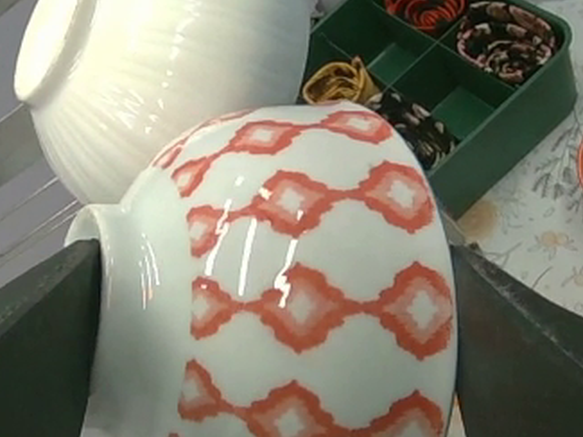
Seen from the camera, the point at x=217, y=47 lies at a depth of 207 mm.
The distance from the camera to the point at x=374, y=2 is 697 mm.
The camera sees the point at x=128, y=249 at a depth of 142 mm.
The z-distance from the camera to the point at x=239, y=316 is 128 mm.
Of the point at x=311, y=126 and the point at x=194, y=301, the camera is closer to the point at x=194, y=301.
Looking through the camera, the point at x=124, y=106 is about 208 mm away.
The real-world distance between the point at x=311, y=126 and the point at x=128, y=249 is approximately 47 mm.
